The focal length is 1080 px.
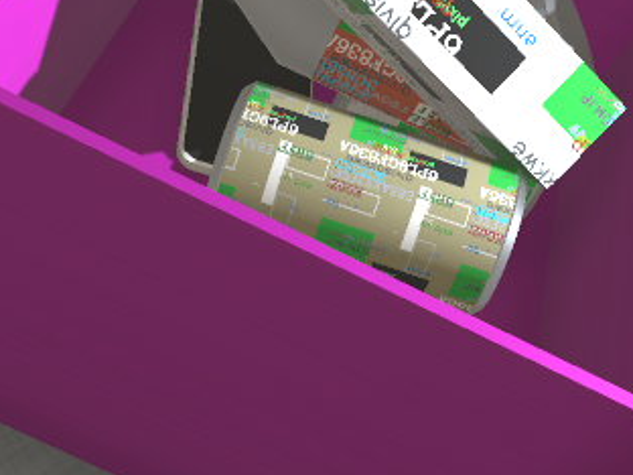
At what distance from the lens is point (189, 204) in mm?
337

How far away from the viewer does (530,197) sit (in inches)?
23.77

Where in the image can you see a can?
[374,191]

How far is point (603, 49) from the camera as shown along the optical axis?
71.2 cm

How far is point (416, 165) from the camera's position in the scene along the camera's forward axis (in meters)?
0.430

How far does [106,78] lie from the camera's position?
0.603 metres

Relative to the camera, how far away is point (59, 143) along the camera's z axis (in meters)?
0.333

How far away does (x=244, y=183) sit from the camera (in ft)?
1.399

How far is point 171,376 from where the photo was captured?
39.7 centimetres
